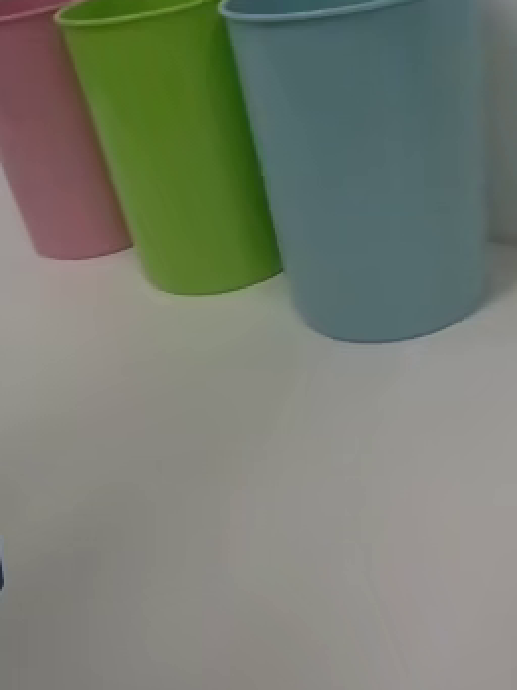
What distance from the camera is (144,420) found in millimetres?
519

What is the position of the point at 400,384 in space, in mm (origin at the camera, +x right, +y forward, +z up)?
(90, 500, -25)

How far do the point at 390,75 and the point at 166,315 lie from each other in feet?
0.895

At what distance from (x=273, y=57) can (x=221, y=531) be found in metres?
0.267

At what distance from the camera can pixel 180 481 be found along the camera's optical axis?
0.464 m

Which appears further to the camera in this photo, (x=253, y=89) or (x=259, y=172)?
(x=259, y=172)

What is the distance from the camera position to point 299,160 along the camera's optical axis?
48.7cm

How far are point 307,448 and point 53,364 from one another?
0.230 meters

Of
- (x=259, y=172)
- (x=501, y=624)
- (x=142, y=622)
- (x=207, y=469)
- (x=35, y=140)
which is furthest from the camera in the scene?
(x=35, y=140)

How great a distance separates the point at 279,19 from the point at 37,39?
28.3 centimetres

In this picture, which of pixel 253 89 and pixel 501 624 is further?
pixel 253 89

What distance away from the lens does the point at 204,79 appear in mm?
551

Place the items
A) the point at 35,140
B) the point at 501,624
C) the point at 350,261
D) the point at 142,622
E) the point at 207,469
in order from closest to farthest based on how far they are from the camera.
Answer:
the point at 501,624, the point at 142,622, the point at 207,469, the point at 350,261, the point at 35,140

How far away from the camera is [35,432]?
1.742 feet

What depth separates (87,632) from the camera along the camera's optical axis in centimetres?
38.6

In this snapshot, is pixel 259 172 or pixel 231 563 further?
pixel 259 172

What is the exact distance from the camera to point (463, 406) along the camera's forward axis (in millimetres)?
469

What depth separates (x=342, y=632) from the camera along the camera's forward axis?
358 millimetres

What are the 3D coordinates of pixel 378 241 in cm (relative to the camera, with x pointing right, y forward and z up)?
(7.6, 50.1, 6.6)

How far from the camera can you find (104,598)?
0.402 m

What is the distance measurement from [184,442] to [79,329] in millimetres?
189

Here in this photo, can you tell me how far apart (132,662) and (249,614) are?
0.057 m

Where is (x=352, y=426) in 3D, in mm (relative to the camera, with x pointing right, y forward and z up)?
(56, 475, -48)
